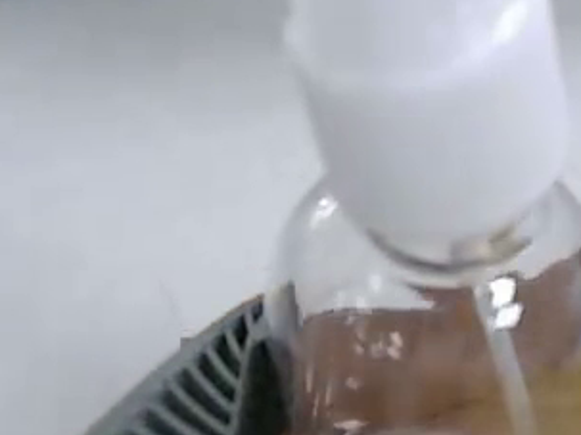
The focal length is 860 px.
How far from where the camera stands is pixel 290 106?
27.8 cm

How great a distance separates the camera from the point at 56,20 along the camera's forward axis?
1.063 ft

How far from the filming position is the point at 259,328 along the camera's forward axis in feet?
0.400

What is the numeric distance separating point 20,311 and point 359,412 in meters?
0.145

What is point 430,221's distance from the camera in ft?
0.318

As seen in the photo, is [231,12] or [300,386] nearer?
[300,386]

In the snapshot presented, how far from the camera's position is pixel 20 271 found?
0.242m

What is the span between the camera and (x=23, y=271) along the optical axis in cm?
24.2

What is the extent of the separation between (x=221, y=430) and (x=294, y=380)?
15mm

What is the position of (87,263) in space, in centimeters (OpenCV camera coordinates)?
(-5.4, 1.2, 24.1)

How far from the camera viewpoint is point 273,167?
26.0cm

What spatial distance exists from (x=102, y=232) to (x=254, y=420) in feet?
0.489

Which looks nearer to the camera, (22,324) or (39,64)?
(22,324)

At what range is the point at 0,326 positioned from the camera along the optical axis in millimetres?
230

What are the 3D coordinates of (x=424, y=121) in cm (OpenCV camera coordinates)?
(1.4, -1.0, 8.8)

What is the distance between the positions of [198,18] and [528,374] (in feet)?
0.788

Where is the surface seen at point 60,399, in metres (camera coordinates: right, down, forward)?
(-0.053, 0.042, 0.214)

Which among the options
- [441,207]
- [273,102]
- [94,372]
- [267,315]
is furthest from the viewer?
[273,102]

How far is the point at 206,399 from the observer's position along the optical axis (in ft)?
0.352

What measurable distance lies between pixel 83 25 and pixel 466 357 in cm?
25.1

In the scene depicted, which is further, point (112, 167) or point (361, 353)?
point (112, 167)

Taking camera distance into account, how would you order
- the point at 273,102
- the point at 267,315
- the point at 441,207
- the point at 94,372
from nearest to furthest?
the point at 441,207 → the point at 267,315 → the point at 94,372 → the point at 273,102

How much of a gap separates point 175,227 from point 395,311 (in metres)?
0.151
